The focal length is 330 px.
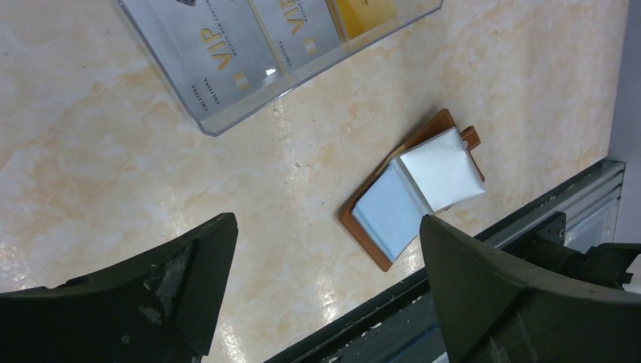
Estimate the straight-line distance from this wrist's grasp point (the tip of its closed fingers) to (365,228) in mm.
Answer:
181

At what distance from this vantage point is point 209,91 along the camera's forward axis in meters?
0.222

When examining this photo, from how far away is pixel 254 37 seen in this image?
0.750ft

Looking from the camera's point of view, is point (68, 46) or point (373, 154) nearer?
point (68, 46)

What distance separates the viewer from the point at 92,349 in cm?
6.1

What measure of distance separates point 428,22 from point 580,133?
377 mm

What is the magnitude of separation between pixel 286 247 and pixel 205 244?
7.38 inches

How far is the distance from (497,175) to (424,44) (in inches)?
8.38

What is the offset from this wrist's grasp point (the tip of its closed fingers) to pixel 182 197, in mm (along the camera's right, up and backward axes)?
(-106, 8, -92)

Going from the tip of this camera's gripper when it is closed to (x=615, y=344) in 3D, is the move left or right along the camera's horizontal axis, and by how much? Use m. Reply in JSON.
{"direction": "right", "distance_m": 0.046}

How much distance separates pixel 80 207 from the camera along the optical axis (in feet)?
0.691

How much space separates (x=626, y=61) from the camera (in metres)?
0.539

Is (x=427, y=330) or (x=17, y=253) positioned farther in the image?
(x=427, y=330)

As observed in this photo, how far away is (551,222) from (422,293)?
0.271 meters

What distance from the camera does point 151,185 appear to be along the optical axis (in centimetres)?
22.9

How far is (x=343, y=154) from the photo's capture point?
303 mm

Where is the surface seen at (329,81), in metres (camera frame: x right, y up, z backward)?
(0.003, 0.085, -0.278)

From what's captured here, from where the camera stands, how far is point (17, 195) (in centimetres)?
19.4

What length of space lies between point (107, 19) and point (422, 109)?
0.895 ft

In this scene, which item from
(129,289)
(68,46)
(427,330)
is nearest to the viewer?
(129,289)

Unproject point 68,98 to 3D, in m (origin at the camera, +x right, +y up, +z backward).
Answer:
(-0.155, 0.050, -0.195)

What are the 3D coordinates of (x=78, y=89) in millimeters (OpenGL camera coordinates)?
(-150, 56, -196)

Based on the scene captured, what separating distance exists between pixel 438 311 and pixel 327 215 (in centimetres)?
19.2

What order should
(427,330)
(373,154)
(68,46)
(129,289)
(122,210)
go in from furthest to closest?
(427,330) > (373,154) > (122,210) > (68,46) > (129,289)

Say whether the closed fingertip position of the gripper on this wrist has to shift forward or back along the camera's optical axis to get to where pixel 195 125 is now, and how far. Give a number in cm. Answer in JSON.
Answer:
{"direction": "forward", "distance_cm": 8.4}

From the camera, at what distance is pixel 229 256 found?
0.456 ft
